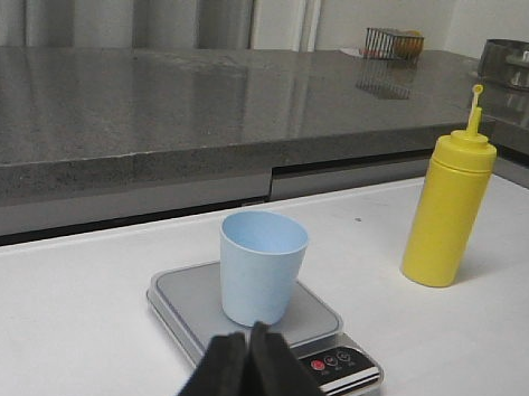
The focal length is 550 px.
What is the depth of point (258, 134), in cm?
75.2
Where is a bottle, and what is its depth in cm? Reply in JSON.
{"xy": [460, 170], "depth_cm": 56.3}
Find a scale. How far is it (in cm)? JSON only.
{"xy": [183, 295], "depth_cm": 50.3}
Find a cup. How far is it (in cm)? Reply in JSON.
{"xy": [281, 243], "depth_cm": 48.5}
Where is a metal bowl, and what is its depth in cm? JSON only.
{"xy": [525, 66], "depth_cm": 126.1}
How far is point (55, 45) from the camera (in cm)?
115.9
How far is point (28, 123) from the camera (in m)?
0.685
